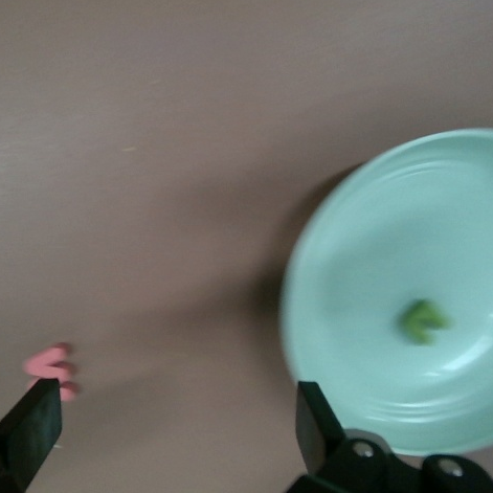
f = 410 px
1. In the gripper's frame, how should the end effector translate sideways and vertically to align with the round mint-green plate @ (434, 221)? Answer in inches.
Right: 5.8in, up: 2.5in.
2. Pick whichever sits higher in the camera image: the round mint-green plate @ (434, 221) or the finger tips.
The round mint-green plate @ (434, 221).
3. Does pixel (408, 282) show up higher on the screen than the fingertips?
Yes.
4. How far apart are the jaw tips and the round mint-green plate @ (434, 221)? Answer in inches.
About 7.2in.
